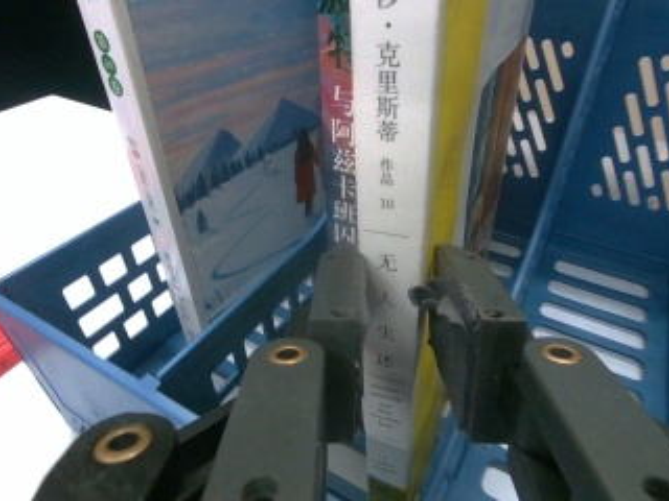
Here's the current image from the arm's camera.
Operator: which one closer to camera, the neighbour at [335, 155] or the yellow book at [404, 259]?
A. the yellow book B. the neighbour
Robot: A. the yellow book
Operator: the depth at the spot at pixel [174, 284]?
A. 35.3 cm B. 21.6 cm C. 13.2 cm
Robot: B. 21.6 cm
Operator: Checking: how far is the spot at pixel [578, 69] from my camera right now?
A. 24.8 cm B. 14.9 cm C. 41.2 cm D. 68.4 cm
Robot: A. 24.8 cm
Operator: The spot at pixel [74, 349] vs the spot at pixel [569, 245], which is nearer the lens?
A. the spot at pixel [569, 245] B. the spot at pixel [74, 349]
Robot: B. the spot at pixel [74, 349]
